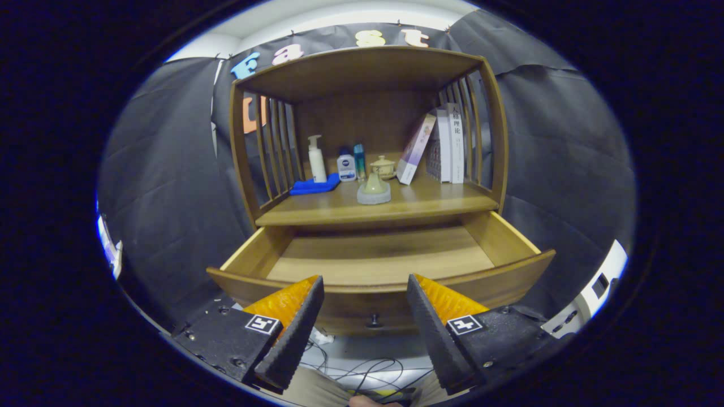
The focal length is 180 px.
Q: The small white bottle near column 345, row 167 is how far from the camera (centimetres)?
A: 61.5 cm.
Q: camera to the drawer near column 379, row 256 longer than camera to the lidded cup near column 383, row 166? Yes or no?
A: no
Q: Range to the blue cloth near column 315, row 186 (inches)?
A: Around 21.3 in.
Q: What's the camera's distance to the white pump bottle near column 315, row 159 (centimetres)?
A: Maybe 57.0 cm.
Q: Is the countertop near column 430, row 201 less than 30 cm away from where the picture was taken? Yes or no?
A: no
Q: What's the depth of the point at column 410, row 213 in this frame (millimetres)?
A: Looks like 328 mm.
